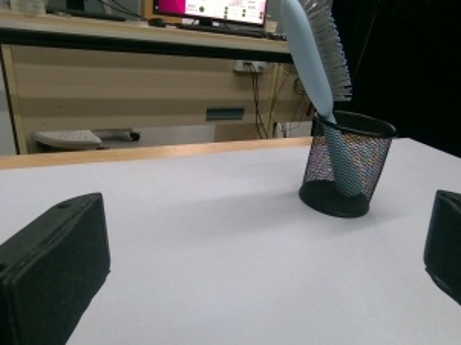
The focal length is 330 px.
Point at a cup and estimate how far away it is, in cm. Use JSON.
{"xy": [351, 141], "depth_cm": 32.8}
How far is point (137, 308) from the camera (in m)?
0.22
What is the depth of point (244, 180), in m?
0.42
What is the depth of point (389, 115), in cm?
163.0
